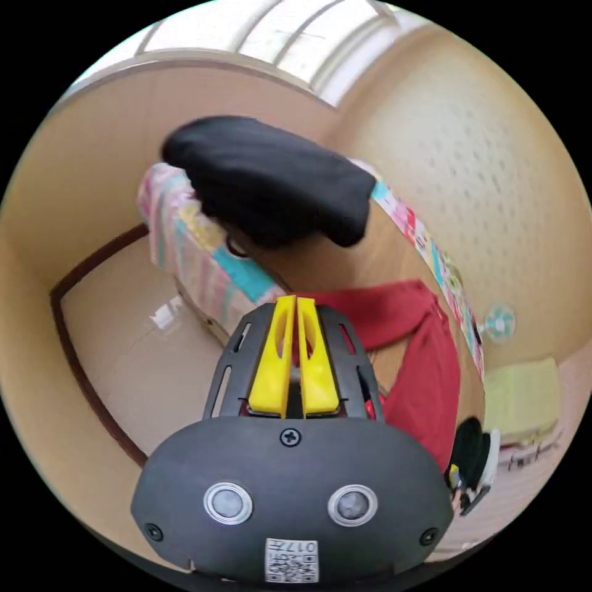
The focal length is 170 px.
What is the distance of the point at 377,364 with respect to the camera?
50.4cm

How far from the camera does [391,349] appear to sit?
55.8cm
